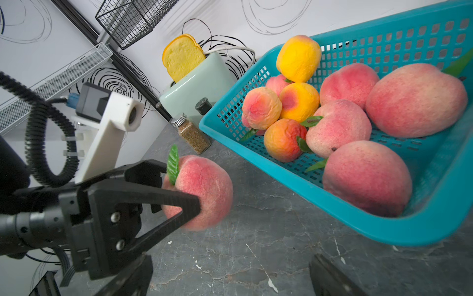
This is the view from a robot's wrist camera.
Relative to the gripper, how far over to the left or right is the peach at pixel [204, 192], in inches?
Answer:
1.0 inches left
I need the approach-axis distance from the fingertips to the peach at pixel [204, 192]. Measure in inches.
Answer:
around 2.1 inches
